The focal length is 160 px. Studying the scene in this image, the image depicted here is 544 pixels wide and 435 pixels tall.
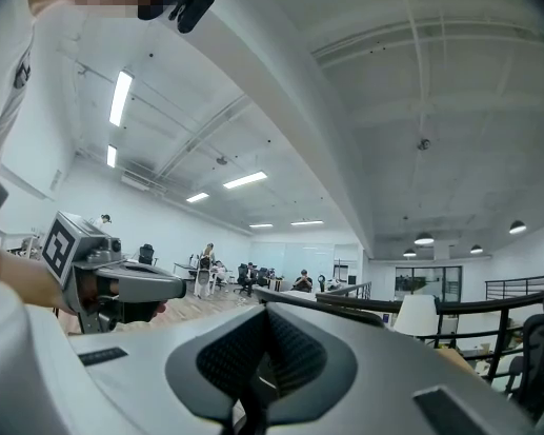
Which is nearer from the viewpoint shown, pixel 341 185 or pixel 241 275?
pixel 341 185

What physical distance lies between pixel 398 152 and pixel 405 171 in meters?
0.64

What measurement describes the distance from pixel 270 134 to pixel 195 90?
150.1cm

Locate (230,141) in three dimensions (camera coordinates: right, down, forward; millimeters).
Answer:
(-854, -1591, 3067)

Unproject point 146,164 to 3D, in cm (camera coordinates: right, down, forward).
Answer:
(-369.8, -157.3, 381.5)

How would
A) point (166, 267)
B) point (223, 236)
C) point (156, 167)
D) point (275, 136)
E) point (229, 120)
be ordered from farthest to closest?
point (223, 236) → point (166, 267) → point (156, 167) → point (275, 136) → point (229, 120)

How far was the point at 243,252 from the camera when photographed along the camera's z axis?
21.871 ft

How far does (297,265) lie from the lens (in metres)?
5.18

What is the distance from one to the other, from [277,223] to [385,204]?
3685 mm

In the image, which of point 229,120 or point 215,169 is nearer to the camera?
point 229,120

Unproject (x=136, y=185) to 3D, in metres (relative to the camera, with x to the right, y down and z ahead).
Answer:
(-4.253, -1.006, 3.990)

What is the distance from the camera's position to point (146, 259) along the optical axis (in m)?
4.30

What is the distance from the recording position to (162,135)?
2.75m

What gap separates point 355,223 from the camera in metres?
2.79

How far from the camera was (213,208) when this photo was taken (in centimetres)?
601.1

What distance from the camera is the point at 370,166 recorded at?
2.90m

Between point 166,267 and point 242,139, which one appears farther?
point 166,267

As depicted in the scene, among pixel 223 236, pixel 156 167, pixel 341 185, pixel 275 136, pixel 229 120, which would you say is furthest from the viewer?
pixel 223 236

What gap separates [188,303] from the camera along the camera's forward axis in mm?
3006

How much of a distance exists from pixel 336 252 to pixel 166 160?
18.951 feet

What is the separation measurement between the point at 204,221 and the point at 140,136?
383.1 centimetres

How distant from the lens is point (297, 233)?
5589 mm

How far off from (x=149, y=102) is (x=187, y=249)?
4.83 m
